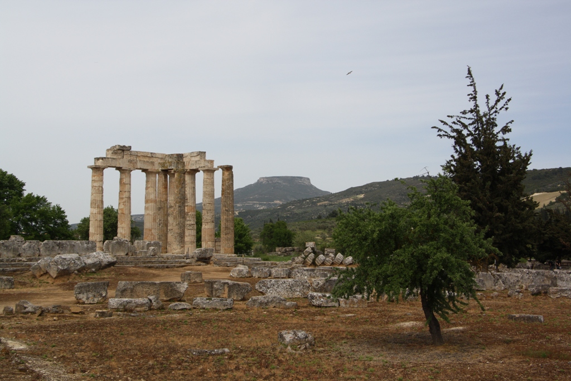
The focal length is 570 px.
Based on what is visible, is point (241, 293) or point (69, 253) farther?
point (69, 253)

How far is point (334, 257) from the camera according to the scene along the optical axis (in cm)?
4088

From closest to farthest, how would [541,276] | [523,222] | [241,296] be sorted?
1. [241,296]
2. [541,276]
3. [523,222]

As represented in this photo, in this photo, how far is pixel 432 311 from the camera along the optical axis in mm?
14094

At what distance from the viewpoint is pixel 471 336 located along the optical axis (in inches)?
594

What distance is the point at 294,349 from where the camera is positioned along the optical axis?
1330 centimetres

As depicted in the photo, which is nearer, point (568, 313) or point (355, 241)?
point (355, 241)

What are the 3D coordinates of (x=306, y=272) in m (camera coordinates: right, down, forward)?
(1.13, 4.30, 30.12)

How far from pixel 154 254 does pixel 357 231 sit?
24216 millimetres

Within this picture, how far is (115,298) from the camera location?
2055 cm

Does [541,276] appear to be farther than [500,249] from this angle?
No

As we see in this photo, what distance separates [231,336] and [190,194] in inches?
1045

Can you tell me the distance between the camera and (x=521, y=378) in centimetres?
1061

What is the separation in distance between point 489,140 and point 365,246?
24.7 metres

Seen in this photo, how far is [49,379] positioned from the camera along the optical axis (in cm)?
1055

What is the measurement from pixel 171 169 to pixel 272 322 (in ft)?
83.1

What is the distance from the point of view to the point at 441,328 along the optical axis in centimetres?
1645

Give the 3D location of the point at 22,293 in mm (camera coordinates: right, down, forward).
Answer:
(-10642, 4153, 23250)

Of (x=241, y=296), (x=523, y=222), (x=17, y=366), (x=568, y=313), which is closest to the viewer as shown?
(x=17, y=366)

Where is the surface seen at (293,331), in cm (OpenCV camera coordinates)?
(20, 347, 1413)

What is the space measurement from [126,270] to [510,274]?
65.7 ft

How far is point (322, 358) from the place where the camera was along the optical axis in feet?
41.5

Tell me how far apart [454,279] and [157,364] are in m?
6.73
